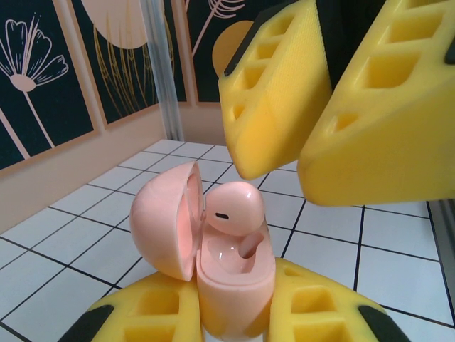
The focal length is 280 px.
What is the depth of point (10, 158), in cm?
52.1
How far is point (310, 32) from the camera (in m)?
0.093
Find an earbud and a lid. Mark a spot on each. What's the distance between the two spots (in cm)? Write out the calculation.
Earbud: pixel (234, 204), depth ~ 7.5 cm
Lid: pixel (166, 214), depth ~ 6.9 cm
Difference in the image plane ~ 1.7 cm
Depth difference = 7.5 - 6.9 = 0.6 cm
Straight-line distance = sqrt(difference in the image plane**2 + depth difference**2) = sqrt(1.7**2 + 0.6**2) = 1.8 cm
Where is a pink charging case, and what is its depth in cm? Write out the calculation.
Pixel: (223, 238)
Opposite edges: (158, 175), (269, 302)
Apparent size = sqrt((269 - 158)**2 + (302 - 175)**2) = 169 px
Physical size ~ 4.6 cm
Distance from the camera = focal length * physical size / apparent size = 280 * 4.6 / 169 = 7.6 cm
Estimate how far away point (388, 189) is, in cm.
6.5
